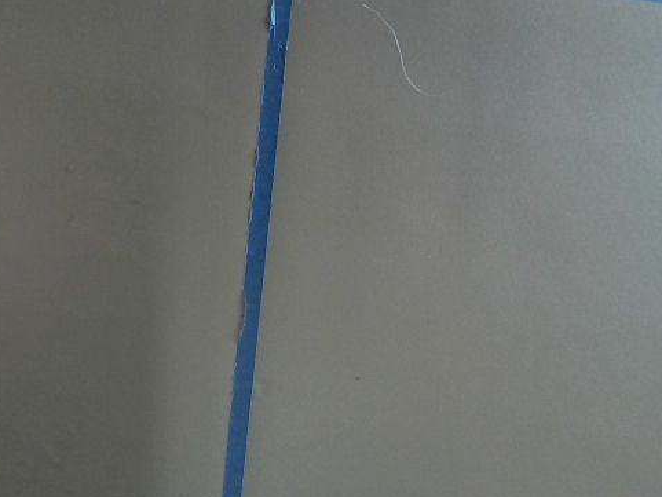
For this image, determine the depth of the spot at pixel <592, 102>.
Approximately 12.8 in.
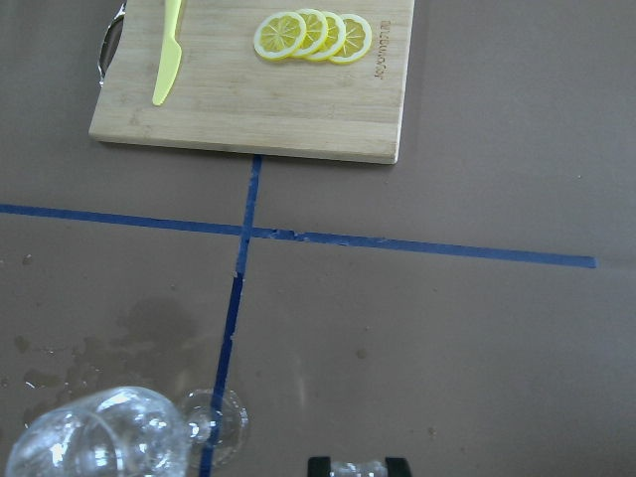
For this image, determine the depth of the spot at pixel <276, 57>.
Approximately 18.9 in.
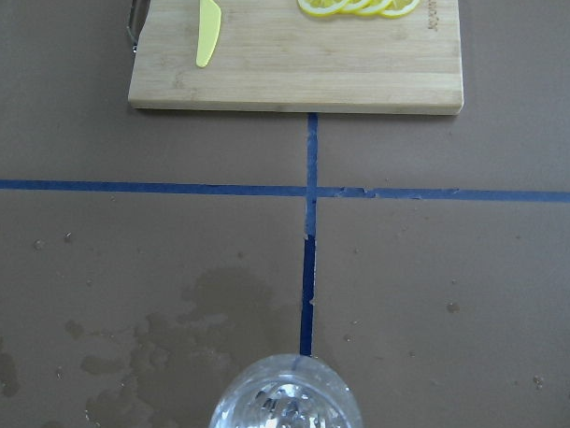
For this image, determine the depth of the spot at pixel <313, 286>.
Approximately 15.3 in.
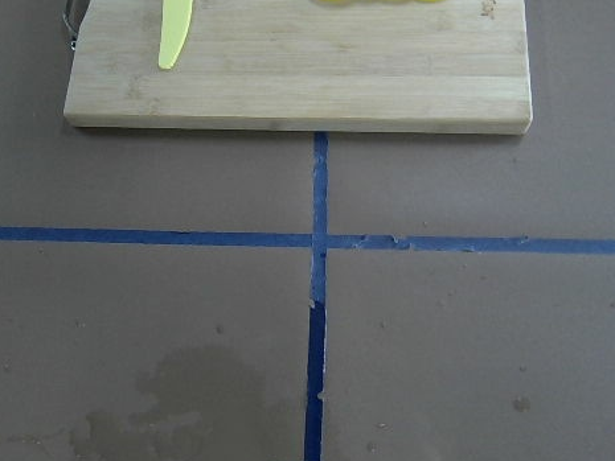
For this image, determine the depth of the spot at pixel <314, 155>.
Approximately 17.3 in.
